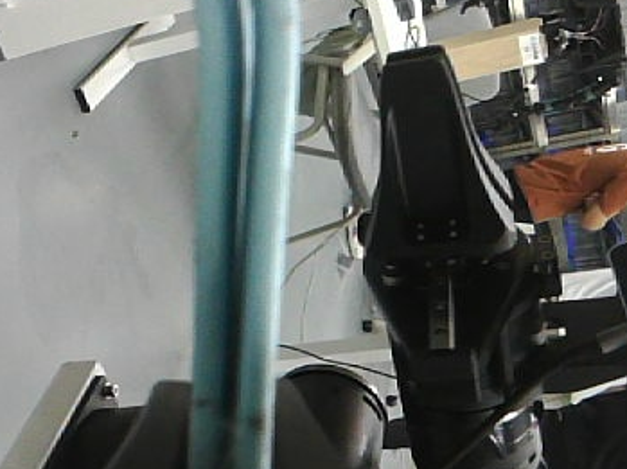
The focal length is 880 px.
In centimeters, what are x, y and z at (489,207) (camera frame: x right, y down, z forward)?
(6.6, -1.0, 34.4)

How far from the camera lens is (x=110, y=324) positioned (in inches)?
80.49

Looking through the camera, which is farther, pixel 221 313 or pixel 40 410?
pixel 40 410

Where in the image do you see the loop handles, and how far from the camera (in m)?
(230, 135), 0.089 m

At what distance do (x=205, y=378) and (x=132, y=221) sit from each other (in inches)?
86.43

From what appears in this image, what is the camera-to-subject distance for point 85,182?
2.02 meters

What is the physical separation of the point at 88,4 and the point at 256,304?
152.2 cm

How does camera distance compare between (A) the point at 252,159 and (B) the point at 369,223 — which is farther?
(B) the point at 369,223

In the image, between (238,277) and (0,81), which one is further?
(0,81)

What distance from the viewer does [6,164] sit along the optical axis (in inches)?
67.71

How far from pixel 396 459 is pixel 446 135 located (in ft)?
0.50

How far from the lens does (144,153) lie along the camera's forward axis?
2373 mm

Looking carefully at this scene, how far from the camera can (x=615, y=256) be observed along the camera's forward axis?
15.07 inches

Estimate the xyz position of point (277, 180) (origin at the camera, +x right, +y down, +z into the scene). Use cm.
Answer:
(-0.4, -0.5, 9.0)

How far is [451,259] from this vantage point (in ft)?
1.14

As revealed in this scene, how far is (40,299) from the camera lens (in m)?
1.77

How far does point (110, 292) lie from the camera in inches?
81.40

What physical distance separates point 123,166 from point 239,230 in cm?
219.5
